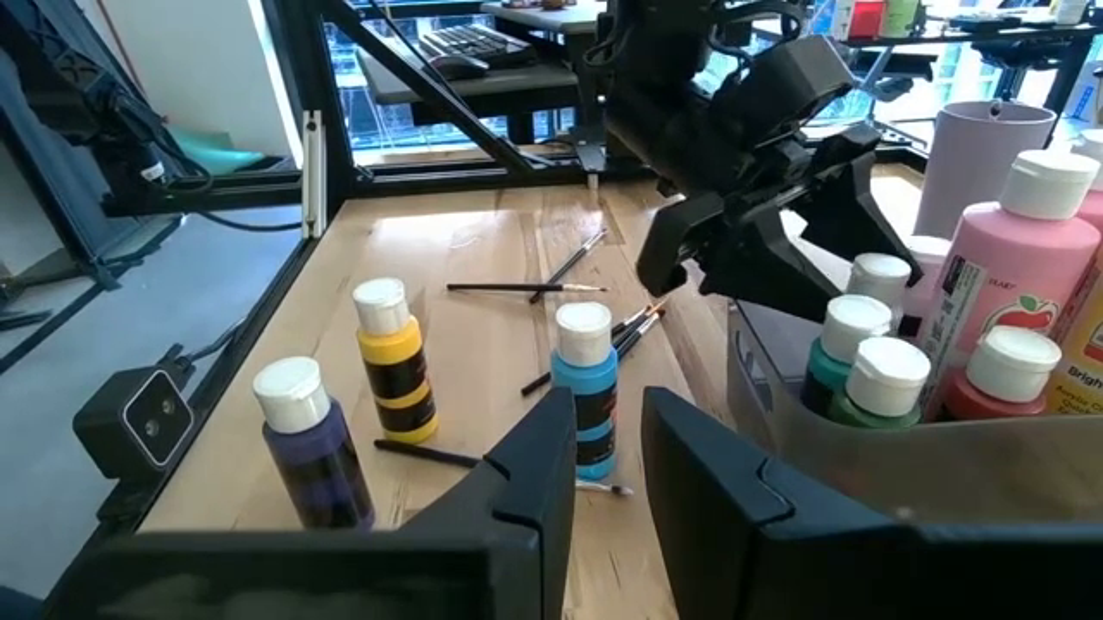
[request] Hey, how wide's the yellow bottle @ (388, 334)?
A) 5.5 cm
B) 3.3 cm
[reply] B) 3.3 cm
[request] What's the range from the camera to the blue bottle @ (583, 359)?
A) 12.4 cm
B) 26.6 cm
[reply] B) 26.6 cm
[request] how far the yellow bottle @ (388, 334) from the blue bottle @ (583, 359)
A) 10.8 cm
B) 23.4 cm
C) 5.0 cm
[reply] A) 10.8 cm
